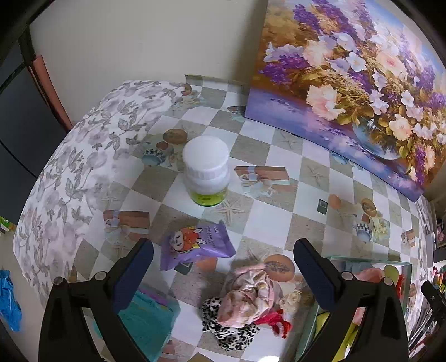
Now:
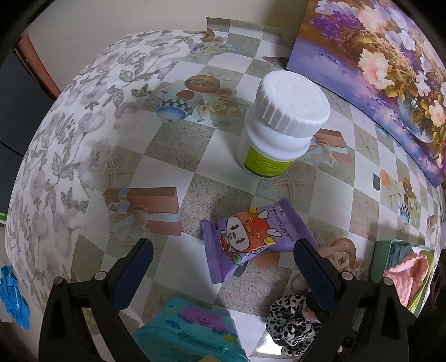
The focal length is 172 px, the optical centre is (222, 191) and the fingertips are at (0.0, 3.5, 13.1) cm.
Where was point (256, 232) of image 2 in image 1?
[189, 240]
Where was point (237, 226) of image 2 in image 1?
[179, 236]
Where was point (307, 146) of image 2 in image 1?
[221, 184]
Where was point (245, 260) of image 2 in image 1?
[182, 258]
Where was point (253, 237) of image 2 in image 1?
[186, 242]
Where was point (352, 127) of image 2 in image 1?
[300, 160]
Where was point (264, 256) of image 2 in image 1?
[204, 261]
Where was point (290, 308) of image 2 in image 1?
[209, 306]
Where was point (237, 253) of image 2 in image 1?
[175, 252]
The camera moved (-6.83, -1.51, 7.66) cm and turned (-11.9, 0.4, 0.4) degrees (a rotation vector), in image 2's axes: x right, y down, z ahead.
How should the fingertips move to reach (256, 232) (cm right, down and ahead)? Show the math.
In image 1: (189, 240)
Lens distortion: small
With the camera's turn undone = (189, 240) rotated by (11.9, -0.4, -0.4) degrees = (189, 203)
Disparity in x = 189 - 256 = -67 px
Pixels from centre = 189 - 222 = -33 px
Depth = (focal length · move right - pixels from centre · move ahead) / disparity = (172 · (-6.83) - (-33) · 7.66) / (-67) = (-1174.76 - (-252.78)) / (-67) = -921.98 / (-67) = 13.8 cm
Right of the camera ≈ 2.8 cm
Down from the camera ≈ 3.4 cm
From the fingertips = (right, down, depth) - fingertips = (2.8, 3.4, 13.8) - (0.0, 3.5, 13.1) = (2.8, -0.1, 0.7) cm
Is that point where the fingertips would close? maybe
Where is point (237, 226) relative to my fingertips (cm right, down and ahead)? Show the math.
In image 1: (179, 236)
Lens distortion: small
With the camera's turn undone = (179, 236) rotated by (11.9, -0.4, -0.4) degrees = (179, 200)
Disparity in x = 179 - 237 = -58 px
Pixels from centre = 179 - 222 = -43 px
Depth = (focal length · move right - pixels from centre · move ahead) / disparity = (172 · (-6.83) - (-43) · 7.66) / (-58) = (-1174.76 - (-329.38)) / (-58) = -845.38 / (-58) = 14.6 cm
Right of the camera ≈ 1.3 cm
Down from the camera ≈ 3.1 cm
From the fingertips = (right, down, depth) - fingertips = (1.3, 3.1, 14.6) - (0.0, 3.5, 13.1) = (1.3, -0.4, 1.5) cm
Is that point where the fingertips would close? maybe
